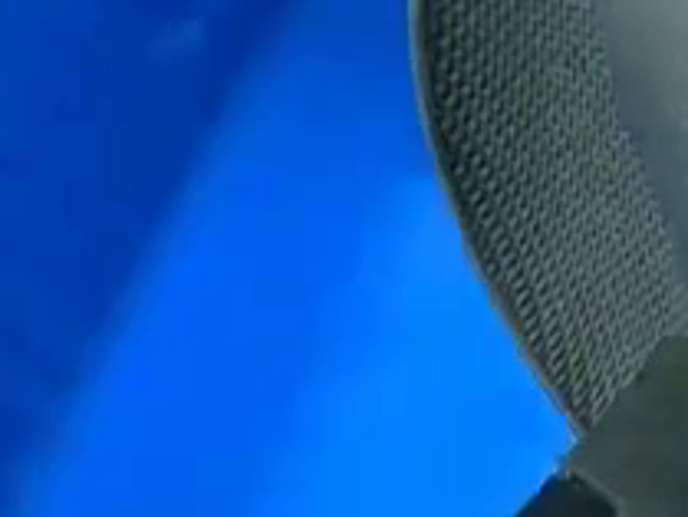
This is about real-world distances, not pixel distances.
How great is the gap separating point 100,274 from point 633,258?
17.74 inches

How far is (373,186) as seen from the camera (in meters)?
0.558

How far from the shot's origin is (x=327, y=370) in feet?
1.690

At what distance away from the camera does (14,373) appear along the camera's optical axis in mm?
529

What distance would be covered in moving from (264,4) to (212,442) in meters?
0.249

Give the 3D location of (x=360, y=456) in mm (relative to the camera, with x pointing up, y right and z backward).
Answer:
(-87, 9, -488)

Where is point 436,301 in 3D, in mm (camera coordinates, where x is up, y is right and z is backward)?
(-20, 44, -511)

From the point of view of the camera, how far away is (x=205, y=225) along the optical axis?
58.4 centimetres

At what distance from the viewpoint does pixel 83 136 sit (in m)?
0.534

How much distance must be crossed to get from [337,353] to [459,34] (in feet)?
1.258

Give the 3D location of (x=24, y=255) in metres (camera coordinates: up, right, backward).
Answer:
(0.003, -0.135, -0.521)

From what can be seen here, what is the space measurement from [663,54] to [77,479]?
48.2 centimetres

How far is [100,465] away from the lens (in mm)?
535

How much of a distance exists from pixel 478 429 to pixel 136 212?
0.211 meters

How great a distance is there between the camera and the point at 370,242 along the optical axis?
542 mm

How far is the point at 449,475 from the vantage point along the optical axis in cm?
46.6

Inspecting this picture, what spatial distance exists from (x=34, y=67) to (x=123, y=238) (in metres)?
0.101

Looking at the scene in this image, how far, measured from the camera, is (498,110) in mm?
142
